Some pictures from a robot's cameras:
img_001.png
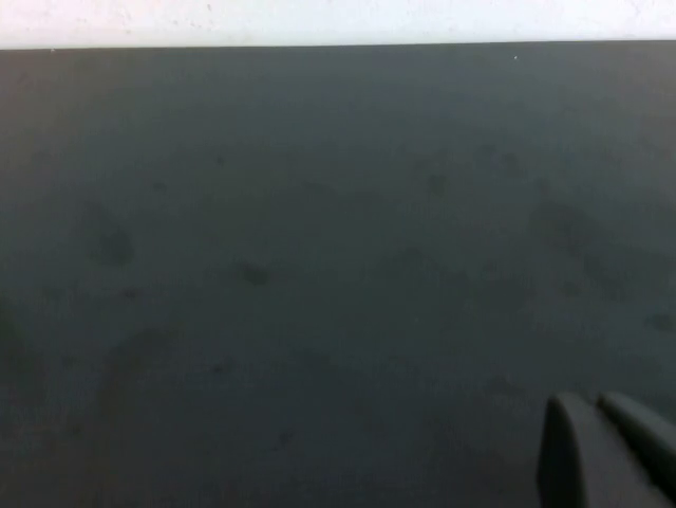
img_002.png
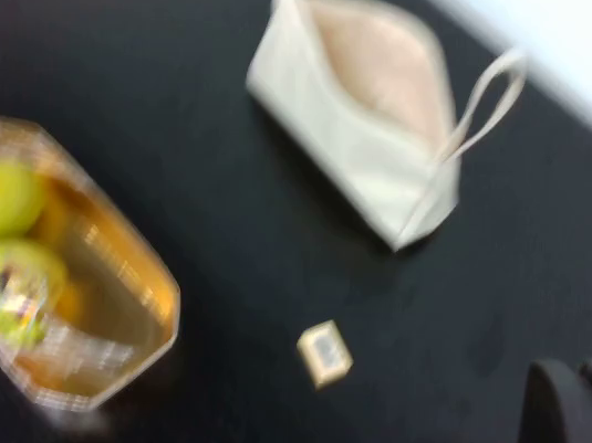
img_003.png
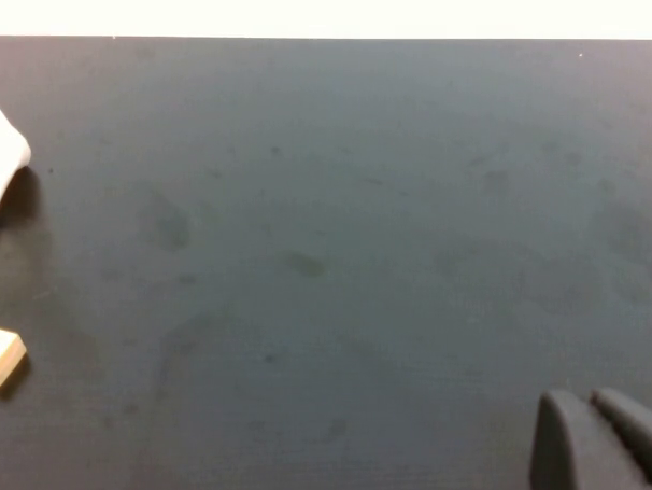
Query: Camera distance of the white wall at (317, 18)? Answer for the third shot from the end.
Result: 557 mm
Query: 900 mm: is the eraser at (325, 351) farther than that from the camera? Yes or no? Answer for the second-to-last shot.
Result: No
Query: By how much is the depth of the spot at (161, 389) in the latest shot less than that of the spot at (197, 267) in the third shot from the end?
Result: 58 mm
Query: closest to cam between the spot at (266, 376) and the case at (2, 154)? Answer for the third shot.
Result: The spot at (266, 376)
